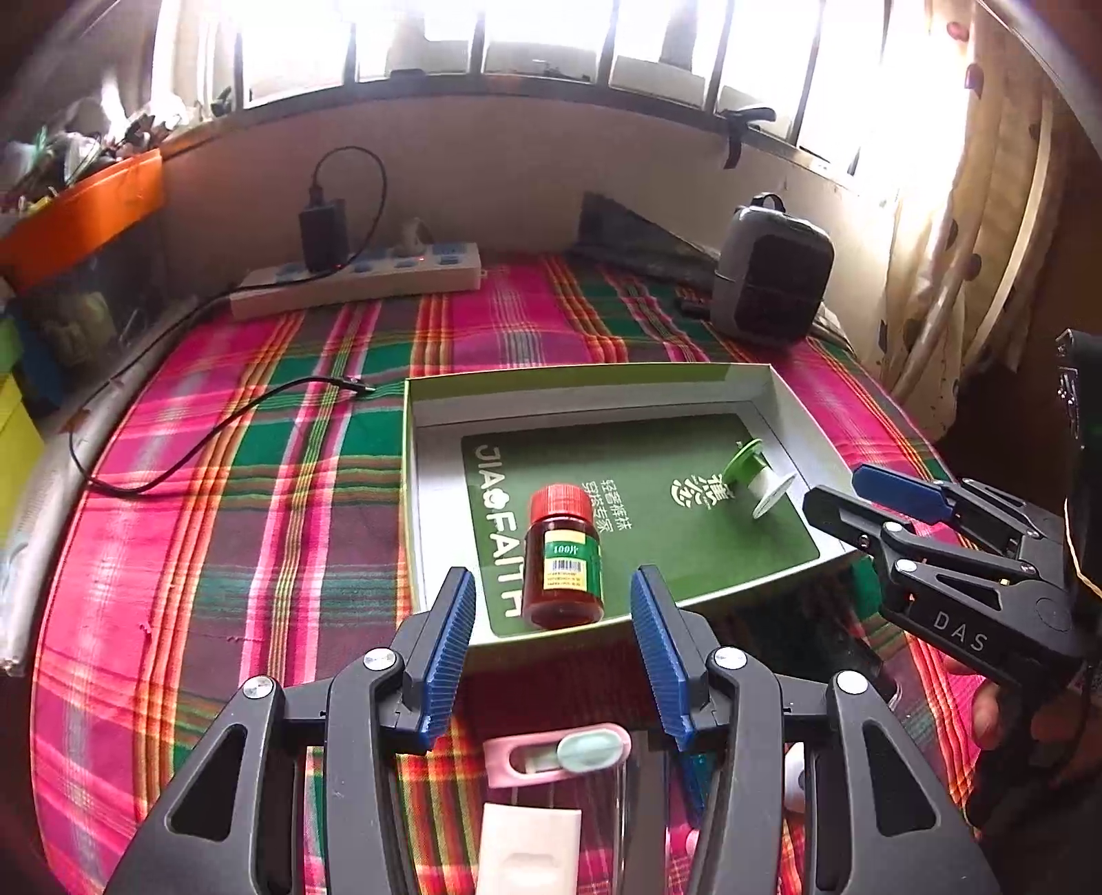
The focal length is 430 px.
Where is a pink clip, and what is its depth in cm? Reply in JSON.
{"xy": [499, 750], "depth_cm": 11.8}
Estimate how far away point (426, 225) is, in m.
0.411
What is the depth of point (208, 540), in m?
0.171
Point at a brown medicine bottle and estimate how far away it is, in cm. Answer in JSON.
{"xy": [560, 595], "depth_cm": 14.7}
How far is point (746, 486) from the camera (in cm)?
21.5
